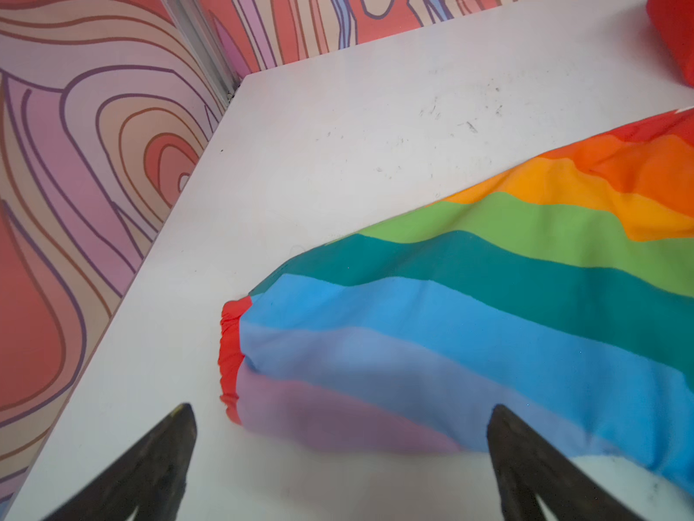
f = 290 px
Depth reading at the point at 239,77 (m)? Return JSON. Answer: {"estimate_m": 0.477}
Depth reading at the point at 227,394 (m)? Return JSON. Answer: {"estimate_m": 0.174}
Depth reading at the point at 440,265 (m)? Return JSON. Answer: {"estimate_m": 0.169}
Depth reading at the point at 478,39 (m)? Return JSON. Answer: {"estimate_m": 0.331}
